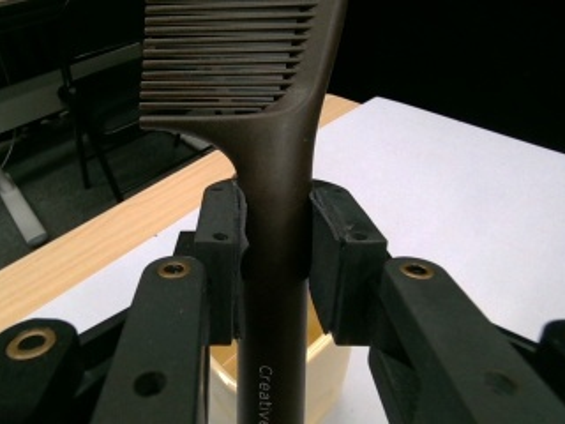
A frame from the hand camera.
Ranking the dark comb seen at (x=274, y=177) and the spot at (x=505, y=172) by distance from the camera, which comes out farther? The spot at (x=505, y=172)
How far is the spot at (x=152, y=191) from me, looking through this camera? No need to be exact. 46 cm
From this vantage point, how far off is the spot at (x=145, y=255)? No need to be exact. 36 cm
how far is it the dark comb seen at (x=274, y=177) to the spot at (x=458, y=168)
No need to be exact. 42 cm
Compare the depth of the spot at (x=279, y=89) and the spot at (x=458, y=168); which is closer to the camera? The spot at (x=279, y=89)
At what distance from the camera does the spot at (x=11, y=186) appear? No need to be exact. 141 cm
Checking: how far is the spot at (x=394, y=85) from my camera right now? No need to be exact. 123 cm
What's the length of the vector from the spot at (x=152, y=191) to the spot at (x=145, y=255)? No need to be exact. 13 cm
